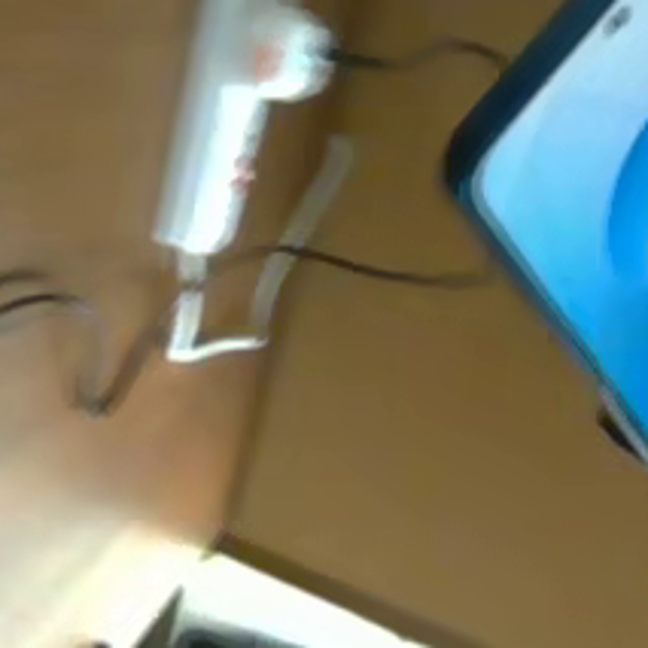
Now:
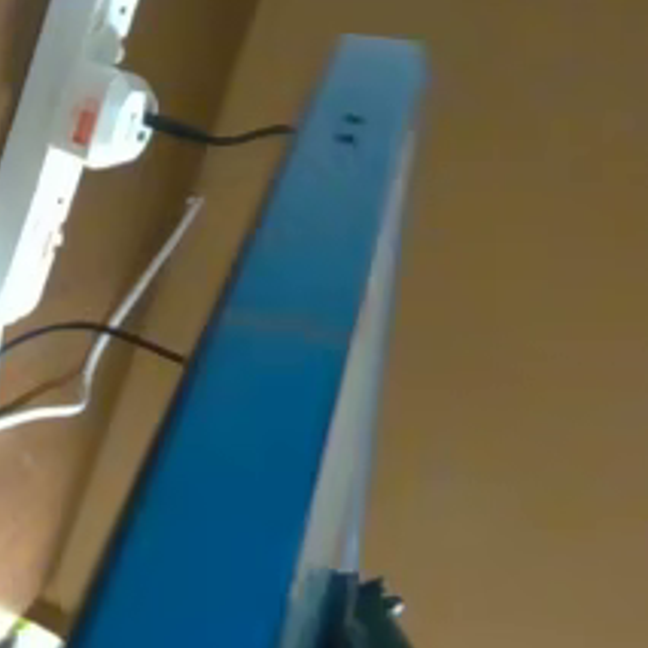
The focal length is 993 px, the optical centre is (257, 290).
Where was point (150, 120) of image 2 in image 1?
[330, 54]
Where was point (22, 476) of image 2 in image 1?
[207, 412]
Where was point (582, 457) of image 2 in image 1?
out of view
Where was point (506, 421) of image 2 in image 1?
out of view
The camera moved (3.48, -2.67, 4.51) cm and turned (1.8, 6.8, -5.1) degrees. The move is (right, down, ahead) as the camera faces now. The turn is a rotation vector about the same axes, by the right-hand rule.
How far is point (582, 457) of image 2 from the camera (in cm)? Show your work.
Same point in image 1: out of view, so can't triangulate
Depth by eye ≈ 85.2 cm
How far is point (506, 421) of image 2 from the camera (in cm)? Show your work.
Same point in image 1: out of view, so can't triangulate
Depth by eye ≈ 86.2 cm
